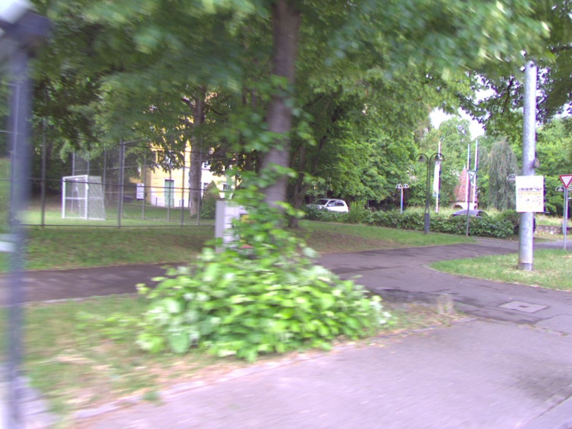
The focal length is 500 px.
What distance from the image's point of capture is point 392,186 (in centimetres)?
5630

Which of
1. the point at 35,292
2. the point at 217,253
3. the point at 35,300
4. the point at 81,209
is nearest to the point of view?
the point at 217,253

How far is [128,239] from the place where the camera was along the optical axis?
12360 millimetres

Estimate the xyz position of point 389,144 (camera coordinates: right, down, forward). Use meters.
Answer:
(11.00, -7.17, 54.46)

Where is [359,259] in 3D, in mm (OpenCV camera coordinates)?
(1972, 1163, 13689)

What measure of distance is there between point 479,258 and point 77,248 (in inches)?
425

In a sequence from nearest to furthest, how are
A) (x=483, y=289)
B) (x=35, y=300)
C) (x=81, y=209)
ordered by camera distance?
(x=35, y=300) → (x=483, y=289) → (x=81, y=209)

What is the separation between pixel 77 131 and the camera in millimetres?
27473

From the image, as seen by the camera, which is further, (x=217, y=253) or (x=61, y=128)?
(x=61, y=128)

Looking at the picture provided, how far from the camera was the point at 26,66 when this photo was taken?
254cm

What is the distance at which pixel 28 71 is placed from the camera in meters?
2.52

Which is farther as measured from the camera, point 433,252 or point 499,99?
point 499,99

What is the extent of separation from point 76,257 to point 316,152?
11.3m

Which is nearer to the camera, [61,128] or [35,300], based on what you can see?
[35,300]

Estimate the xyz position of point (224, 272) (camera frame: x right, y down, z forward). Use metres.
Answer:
(-0.70, 0.63, 5.61)

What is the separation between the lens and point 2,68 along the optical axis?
3.07 metres

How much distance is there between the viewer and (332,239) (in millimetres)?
17450

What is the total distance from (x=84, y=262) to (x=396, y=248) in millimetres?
10525

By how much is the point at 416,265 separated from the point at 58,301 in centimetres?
903

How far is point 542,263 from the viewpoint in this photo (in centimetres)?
1344

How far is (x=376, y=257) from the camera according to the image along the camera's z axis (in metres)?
14.4

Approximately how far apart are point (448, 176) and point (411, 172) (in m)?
8.01

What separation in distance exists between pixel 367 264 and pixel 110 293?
23.2 ft
